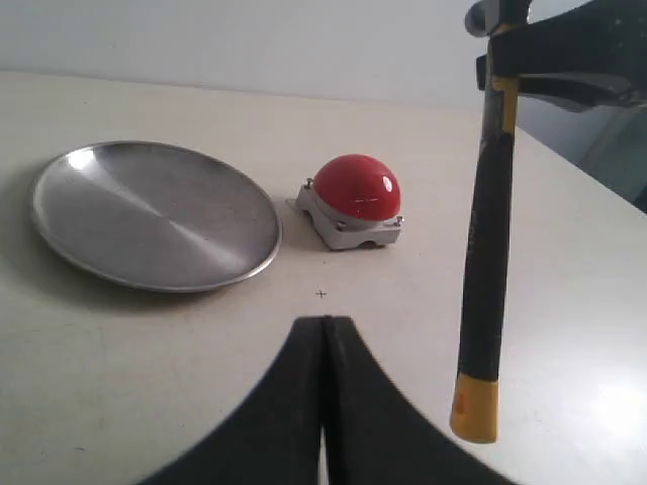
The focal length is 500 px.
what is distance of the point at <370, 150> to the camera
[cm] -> 69.4 centimeters
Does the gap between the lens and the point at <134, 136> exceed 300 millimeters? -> yes
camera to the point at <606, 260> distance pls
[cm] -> 66.2 centimeters
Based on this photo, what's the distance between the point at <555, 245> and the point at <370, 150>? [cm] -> 27.2 centimeters
